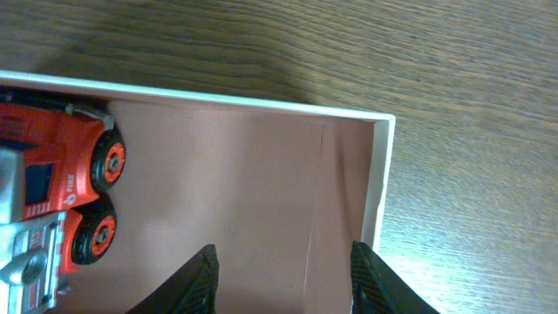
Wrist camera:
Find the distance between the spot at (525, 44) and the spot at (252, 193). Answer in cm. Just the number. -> 20.1
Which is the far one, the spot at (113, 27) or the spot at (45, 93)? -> spot at (113, 27)
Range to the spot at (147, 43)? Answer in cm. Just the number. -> 16.7
